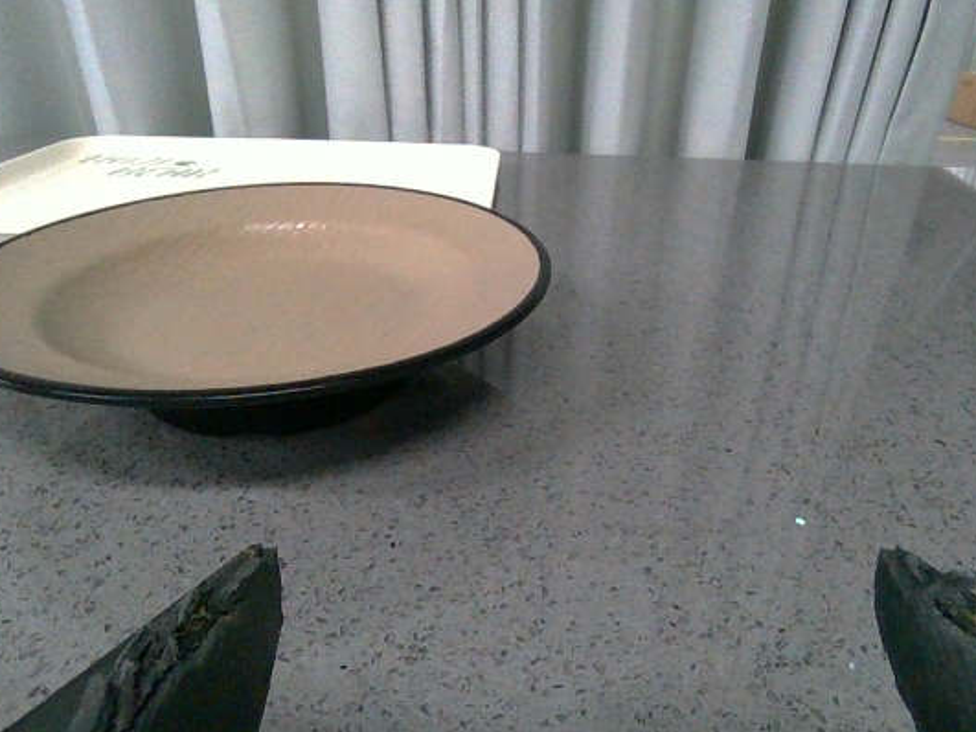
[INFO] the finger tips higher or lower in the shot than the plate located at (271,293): Lower
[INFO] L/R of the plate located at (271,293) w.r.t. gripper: Left
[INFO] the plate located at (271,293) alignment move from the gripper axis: Left by 0.113 meters and down by 0.052 meters
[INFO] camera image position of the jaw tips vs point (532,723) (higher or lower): Higher
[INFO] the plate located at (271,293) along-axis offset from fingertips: 0.234 meters
